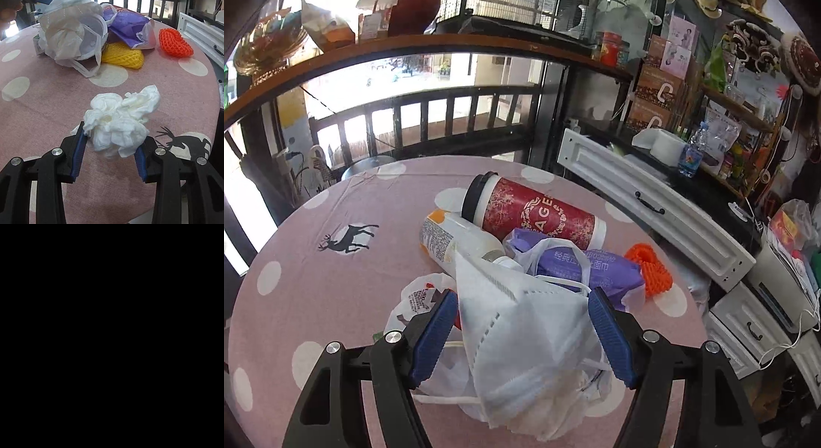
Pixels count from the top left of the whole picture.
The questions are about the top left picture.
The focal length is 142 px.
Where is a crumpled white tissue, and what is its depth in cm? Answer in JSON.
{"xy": [120, 121], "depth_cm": 9.7}
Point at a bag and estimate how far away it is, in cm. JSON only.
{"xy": [67, 43], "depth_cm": 20.9}
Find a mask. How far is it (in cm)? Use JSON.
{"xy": [74, 9], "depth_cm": 20.0}
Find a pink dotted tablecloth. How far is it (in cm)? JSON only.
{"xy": [28, 126], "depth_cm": 17.1}
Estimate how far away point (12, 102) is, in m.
0.20
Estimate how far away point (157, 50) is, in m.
0.31
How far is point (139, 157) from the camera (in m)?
0.08
